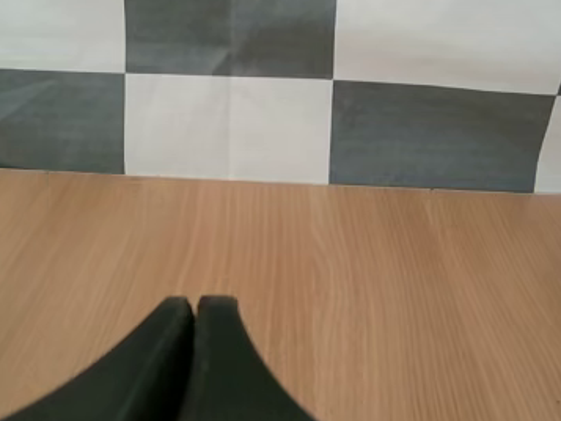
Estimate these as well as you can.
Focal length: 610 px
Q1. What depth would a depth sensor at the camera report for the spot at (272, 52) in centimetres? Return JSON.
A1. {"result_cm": 43.7}

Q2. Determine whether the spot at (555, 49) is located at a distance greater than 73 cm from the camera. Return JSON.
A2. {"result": false}

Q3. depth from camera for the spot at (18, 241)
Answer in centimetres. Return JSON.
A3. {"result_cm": 35.6}

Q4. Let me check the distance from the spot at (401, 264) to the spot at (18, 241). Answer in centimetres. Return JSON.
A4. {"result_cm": 22.8}

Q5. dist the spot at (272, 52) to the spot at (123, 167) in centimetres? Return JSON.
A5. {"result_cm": 14.6}

